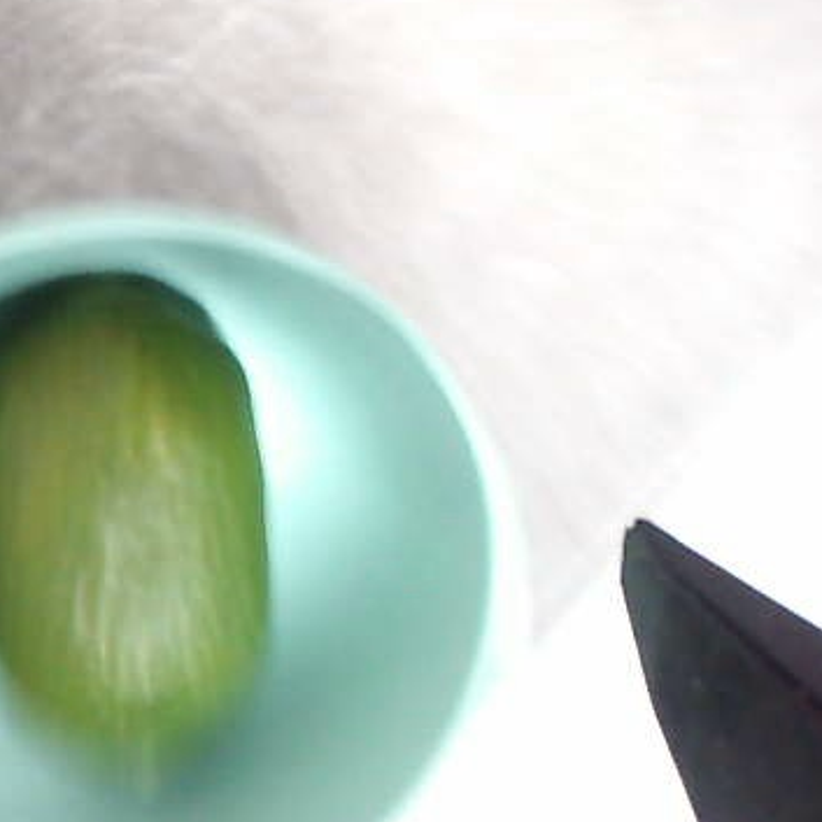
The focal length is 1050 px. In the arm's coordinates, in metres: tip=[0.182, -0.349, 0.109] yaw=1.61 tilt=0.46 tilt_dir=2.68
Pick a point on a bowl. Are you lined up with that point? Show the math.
Bowl: pixel (408, 511)
Where the gripper would land: (250, 501)
Offset right in the picture ≈ 0.031 m
Offset up in the picture ≈ -0.005 m
Picture right, in the arm's axes = (cos(yaw), sin(yaw)) = (cos(1.61), sin(1.61)) = (-0.039, 0.999)
Picture up, in the arm's axes = (-sin(yaw), cos(yaw)) = (-0.999, -0.039)
Move = offset right × picture right + offset up × picture up = 0.031 × (-0.039, 0.999) + (-0.005) × (-0.999, -0.039) = (0.004, 0.031) m
Goal = tip + move = (0.182, -0.349) + (0.004, 0.031) = (0.186, -0.318) m
Length of the move = √(0.004² + 0.031²) = 0.031 m
Lined up (within 0.02 m)? 0.031 ≥ 0.02, so no
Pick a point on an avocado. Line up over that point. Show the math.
Avocado: pixel (117, 548)
Where the gripper would land: (250, 501)
Offset right in the picture ≈ -0.020 m
Offset up in the picture ≈ -0.005 m
Picture right, in the arm's axes = (cos(yaw), sin(yaw)) = (cos(1.61), sin(1.61)) = (-0.039, 0.999)
Picture up, in the arm's axes = (-sin(yaw), cos(yaw)) = (-0.999, -0.039)
Move = offset right × picture right + offset up × picture up = -0.020 × (-0.039, 0.999) + (-0.005) × (-0.999, -0.039) = (0.006, -0.020) m
Goal = tip + move = (0.182, -0.349) + (0.006, -0.020) = (0.188, -0.369) m
Length of the move = √(0.006² + (-0.020)²) = 0.021 m
Lined up before moving (within 0.02 m)? 0.021 ≥ 0.02, so no
